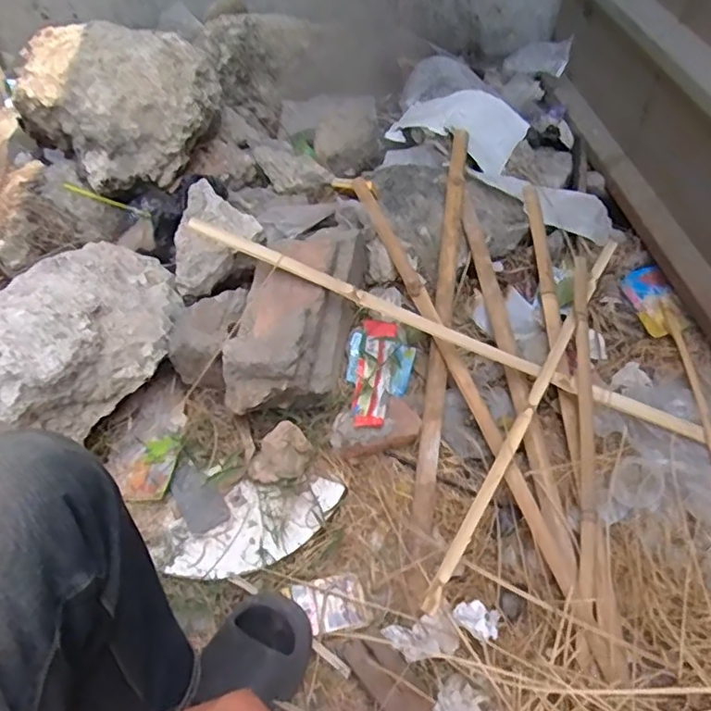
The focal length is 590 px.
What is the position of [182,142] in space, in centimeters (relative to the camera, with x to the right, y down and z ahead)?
(-31.4, -38.8, 107.5)

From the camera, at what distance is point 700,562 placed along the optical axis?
0.755 meters

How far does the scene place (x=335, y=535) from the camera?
32.57 inches

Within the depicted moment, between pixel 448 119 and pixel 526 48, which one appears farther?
pixel 526 48

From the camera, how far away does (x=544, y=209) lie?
1.134 m

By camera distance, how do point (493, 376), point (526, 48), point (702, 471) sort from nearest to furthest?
point (702, 471)
point (493, 376)
point (526, 48)

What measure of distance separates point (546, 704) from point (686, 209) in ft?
2.773

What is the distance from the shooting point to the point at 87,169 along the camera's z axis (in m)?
1.045

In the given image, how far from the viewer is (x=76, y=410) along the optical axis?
32.33 inches

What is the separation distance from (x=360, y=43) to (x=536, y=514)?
3.695 feet

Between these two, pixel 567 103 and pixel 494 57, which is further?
pixel 494 57

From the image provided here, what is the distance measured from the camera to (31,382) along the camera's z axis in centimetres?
74.9

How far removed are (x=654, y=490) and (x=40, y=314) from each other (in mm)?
883

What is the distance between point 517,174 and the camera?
3.997 ft

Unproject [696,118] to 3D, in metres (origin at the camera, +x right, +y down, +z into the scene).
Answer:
(0.580, -0.404, 1.004)

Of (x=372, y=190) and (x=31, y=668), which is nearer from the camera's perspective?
(x=31, y=668)

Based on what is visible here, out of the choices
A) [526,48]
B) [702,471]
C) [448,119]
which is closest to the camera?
[702,471]

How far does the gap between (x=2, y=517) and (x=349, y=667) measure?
1.691 feet

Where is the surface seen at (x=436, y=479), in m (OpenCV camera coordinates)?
(0.118, 0.180, 0.862)

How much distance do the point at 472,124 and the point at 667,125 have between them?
1.218 feet

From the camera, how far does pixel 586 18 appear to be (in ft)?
4.103

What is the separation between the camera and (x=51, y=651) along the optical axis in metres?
0.372

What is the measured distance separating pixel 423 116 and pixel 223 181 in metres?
0.445
